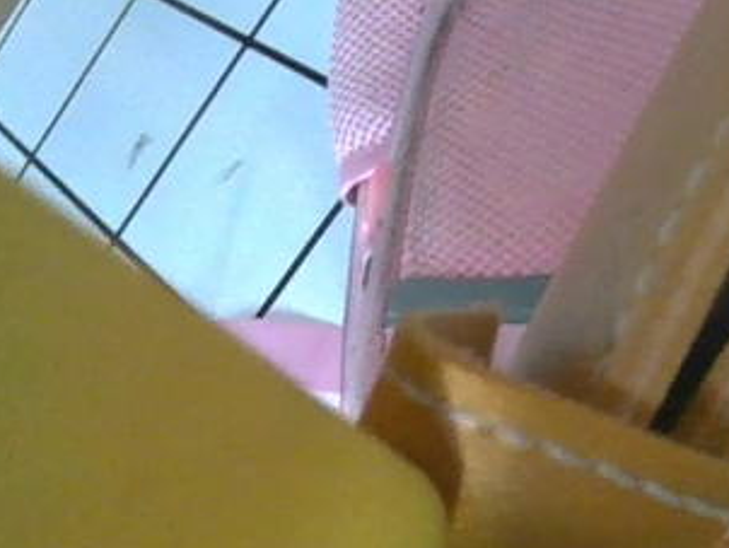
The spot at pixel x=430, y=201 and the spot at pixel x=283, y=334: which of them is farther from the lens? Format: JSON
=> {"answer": "spot at pixel x=283, y=334"}
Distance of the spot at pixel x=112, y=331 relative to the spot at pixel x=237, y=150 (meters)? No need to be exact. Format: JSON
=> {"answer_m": 0.36}
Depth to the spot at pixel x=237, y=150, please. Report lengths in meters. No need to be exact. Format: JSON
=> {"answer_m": 0.39}
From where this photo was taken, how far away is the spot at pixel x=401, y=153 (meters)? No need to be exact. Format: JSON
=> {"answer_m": 0.19}
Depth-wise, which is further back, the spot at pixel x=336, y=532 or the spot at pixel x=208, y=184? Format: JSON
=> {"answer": "spot at pixel x=208, y=184"}
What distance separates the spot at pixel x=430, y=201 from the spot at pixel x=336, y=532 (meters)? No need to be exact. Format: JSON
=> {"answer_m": 0.14}
